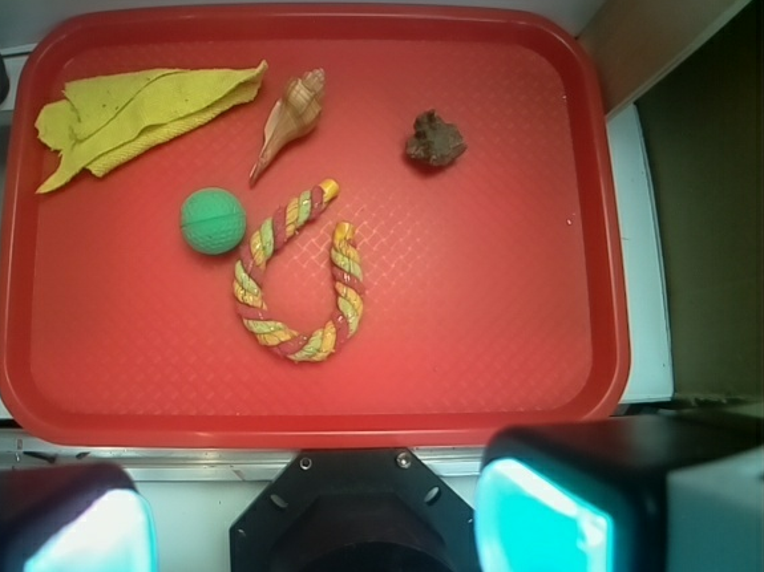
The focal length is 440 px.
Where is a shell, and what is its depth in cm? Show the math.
Location: (290, 120)
Edge pixels: (249, 175), (324, 76)
Apparent size = sqrt((324 - 249)^2 + (175 - 76)^2) = 124 px
True size ≈ 8.0 cm
Depth = focal length * true size / apparent size = 440 * 8.0 / 124 = 28.4 cm
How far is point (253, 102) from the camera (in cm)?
30.4
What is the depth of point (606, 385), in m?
0.28
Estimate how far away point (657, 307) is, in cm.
30.6
